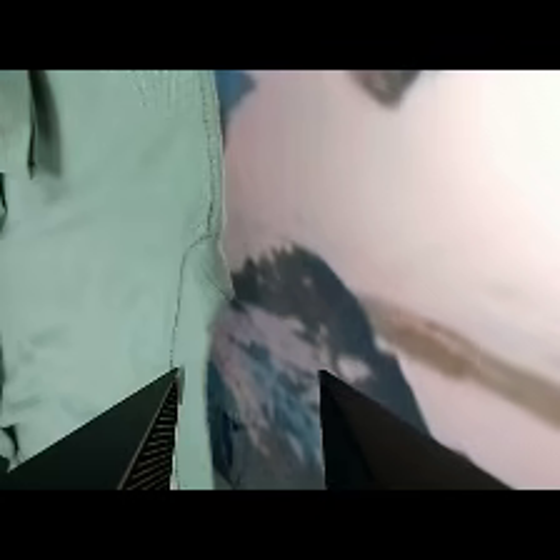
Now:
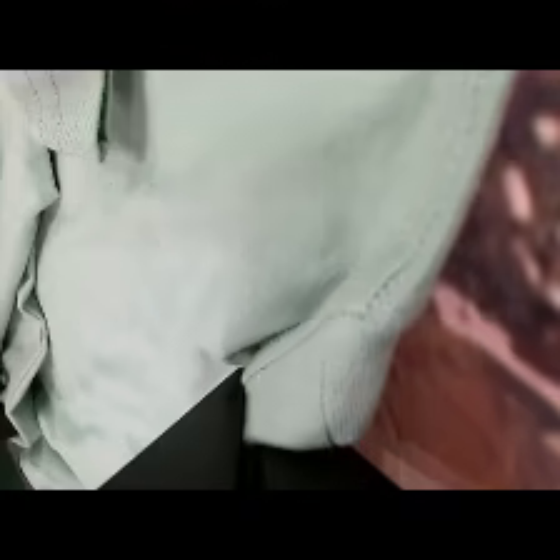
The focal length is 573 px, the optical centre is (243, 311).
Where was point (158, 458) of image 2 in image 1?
on the gripper
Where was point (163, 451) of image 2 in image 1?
on the gripper
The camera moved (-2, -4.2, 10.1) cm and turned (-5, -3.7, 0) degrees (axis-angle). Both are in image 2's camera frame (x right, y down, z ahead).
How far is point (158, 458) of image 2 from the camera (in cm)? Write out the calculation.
Match in image 1: it moves with the camera, so can't triangulate
Depth by eye ≈ 13.4 cm
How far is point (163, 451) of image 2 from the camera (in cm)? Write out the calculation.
Match in image 1: it moves with the camera, so can't triangulate
Depth by eye ≈ 13.8 cm
